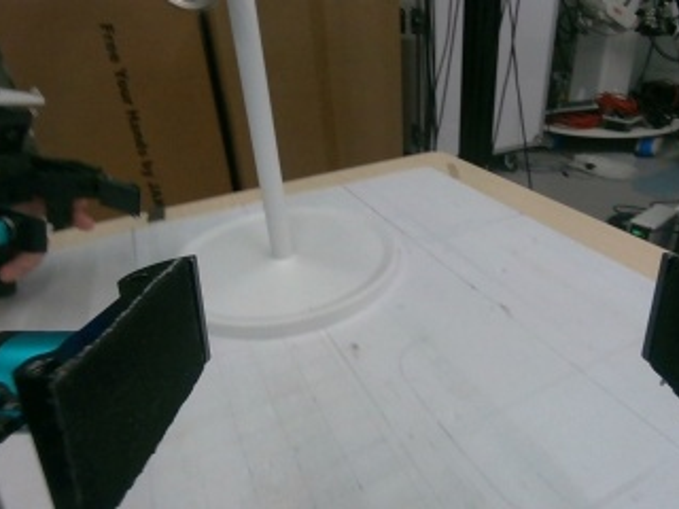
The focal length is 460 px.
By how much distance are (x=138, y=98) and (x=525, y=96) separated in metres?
1.785

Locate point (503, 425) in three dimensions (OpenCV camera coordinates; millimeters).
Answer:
(92, 95, 250)

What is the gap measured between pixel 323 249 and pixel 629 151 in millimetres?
2745

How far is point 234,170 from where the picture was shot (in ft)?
6.569

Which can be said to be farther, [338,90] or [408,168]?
[338,90]

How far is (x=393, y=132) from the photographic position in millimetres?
2103

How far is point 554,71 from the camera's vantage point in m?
2.707

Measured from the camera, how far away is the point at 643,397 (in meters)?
0.254

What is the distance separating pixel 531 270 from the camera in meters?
0.384

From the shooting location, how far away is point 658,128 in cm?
243.5

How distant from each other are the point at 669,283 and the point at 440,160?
669 mm

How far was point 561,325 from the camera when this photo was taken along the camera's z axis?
0.318 meters

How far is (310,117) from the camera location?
1911mm

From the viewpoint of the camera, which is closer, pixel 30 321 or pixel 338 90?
pixel 30 321

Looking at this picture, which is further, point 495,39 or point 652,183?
point 652,183

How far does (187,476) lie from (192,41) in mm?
1805

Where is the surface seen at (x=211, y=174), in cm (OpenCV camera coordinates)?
(-53.1, -33.3, 197.2)

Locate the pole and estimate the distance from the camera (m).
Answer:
(259, 136), 0.370 m
